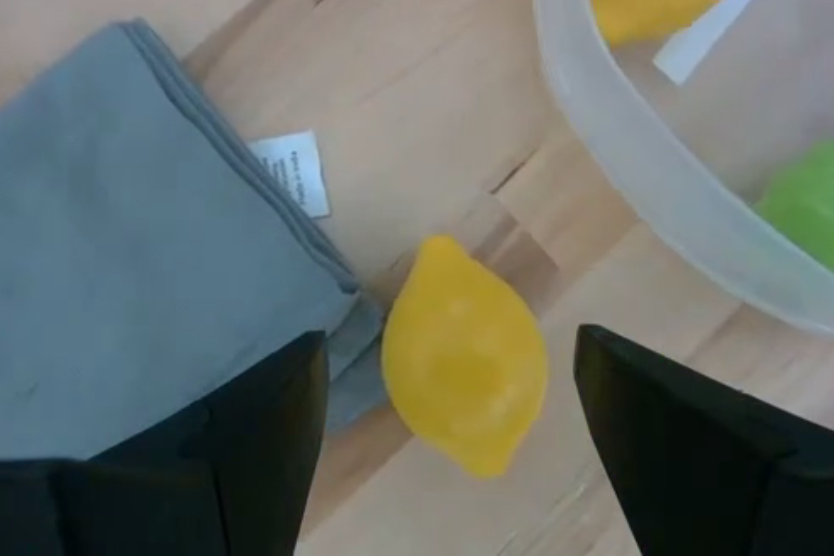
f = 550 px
Edge to edge, the yellow toy lemon @ x=463, y=343 spans 45 millimetres.
The distance of the grey-blue cloth @ x=94, y=265 from the yellow toy lemon @ x=463, y=343 is about 103 millimetres.
Along the camera's viewing axis, the yellow toy lemon @ x=463, y=343 is 131 millimetres out.
The estimated depth of the grey-blue cloth @ x=94, y=265 from the camera is 151 millimetres.
